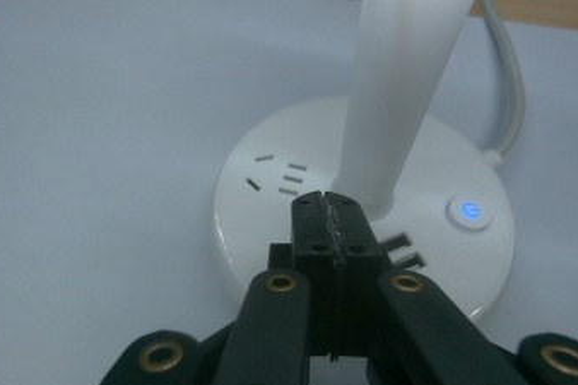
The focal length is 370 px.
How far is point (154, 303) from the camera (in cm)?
15.3
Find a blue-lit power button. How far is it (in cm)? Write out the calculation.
Location: (467, 211)
Edges: (447, 213), (489, 213)
Size in the image = 489 - 447 = 42 px
Actual size ≈ 1.6 cm
Distance from the camera = focal length × actual size / size in the image = 370 × 1.6 / 42 = 14.1 cm
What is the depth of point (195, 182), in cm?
18.5
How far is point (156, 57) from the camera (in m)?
0.235
